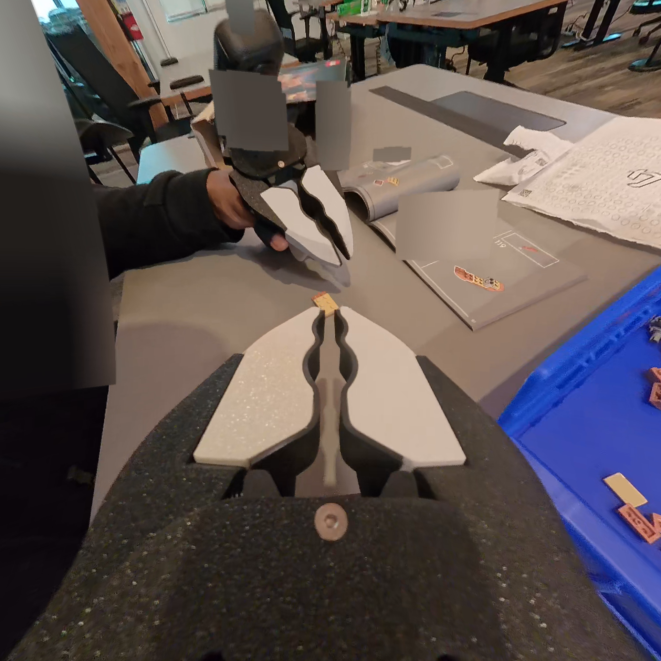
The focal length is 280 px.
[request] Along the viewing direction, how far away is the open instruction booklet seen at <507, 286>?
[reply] 0.259 meters.
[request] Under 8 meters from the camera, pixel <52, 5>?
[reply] Yes.
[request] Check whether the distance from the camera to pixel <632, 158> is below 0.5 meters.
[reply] Yes.
